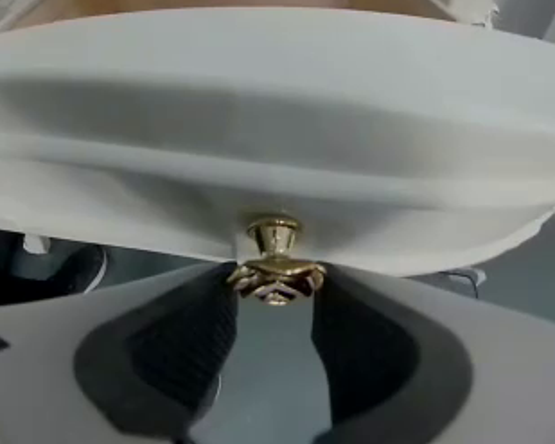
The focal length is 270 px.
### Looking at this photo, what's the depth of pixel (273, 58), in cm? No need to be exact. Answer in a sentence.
The camera is separated from pixel (273, 58) by 6 cm.

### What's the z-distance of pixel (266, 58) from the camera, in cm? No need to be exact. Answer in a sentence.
The depth of pixel (266, 58) is 6 cm.

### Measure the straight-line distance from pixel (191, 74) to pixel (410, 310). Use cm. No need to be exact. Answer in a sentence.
Measured point to point, pixel (191, 74) and pixel (410, 310) are 9 cm apart.

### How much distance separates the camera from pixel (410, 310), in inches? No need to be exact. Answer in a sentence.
Pixel (410, 310) is at a depth of 3 in.

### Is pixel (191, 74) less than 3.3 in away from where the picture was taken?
yes

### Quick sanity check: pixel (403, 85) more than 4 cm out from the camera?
yes

